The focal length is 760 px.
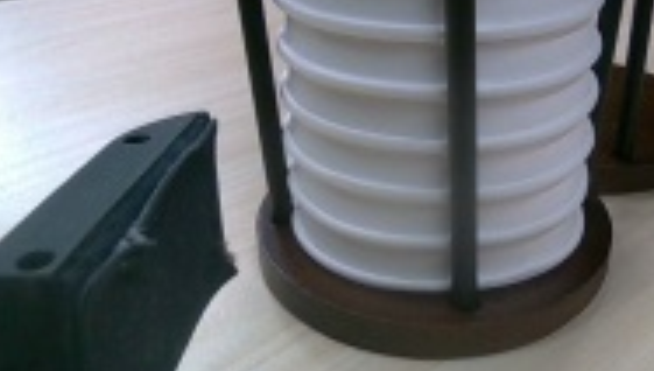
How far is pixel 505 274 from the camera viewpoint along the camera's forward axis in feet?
0.65

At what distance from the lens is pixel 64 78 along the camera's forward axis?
0.37 meters

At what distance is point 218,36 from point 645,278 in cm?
27.5

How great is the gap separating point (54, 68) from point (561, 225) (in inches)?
10.89

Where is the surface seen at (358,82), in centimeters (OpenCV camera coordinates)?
(0.8, -2.4, 17.3)

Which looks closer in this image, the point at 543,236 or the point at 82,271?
the point at 82,271

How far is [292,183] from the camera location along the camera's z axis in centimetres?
21.7

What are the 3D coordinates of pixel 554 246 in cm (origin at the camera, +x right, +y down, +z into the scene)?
(6.1, 1.6, 20.0)

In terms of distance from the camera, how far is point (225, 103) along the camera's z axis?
341 millimetres

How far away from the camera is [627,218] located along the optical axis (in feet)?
0.81

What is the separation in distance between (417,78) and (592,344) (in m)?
0.09

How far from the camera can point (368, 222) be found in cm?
19.4

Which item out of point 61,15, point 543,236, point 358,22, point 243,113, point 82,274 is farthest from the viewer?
point 61,15

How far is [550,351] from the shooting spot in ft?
0.64

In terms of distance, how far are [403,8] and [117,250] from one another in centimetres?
10.1

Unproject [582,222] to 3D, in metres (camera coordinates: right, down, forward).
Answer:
(0.074, 0.011, 0.214)

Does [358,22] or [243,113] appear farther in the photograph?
[243,113]

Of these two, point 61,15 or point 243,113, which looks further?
point 61,15

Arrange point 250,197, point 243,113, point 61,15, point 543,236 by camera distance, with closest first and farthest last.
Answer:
point 543,236 < point 250,197 < point 243,113 < point 61,15

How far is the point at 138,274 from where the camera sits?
8.3 cm

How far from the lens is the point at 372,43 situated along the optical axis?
0.17 meters
